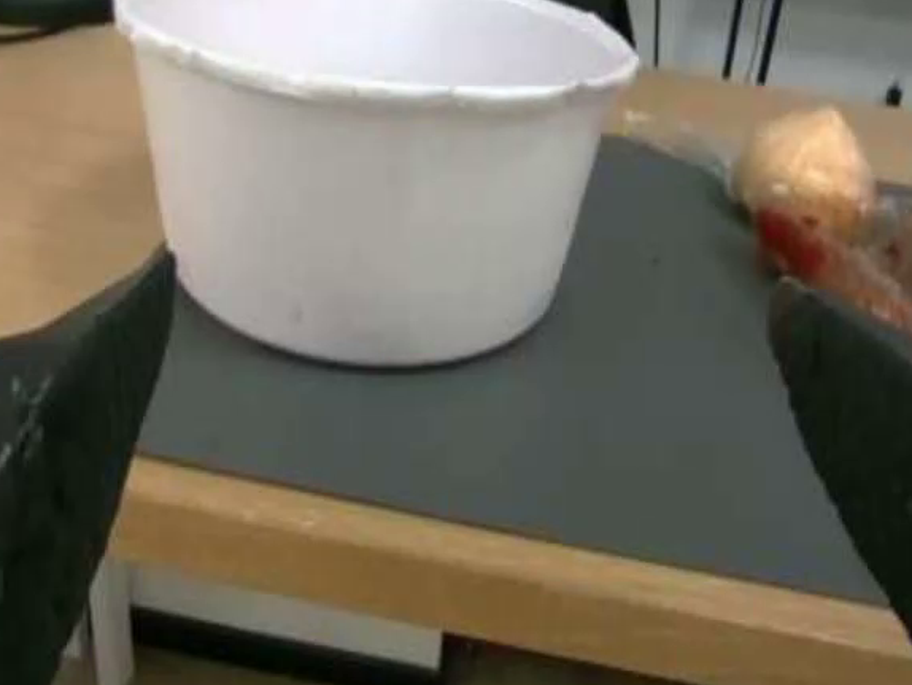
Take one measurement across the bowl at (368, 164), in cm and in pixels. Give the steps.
Real size ≈ 17.6 cm
Opposite edges: (147, 127), (581, 200)
Size in the image = √((581 − 147)² + (200 − 127)²) = 440 px
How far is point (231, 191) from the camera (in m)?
0.28
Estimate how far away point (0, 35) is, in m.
0.63
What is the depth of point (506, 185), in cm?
28.4
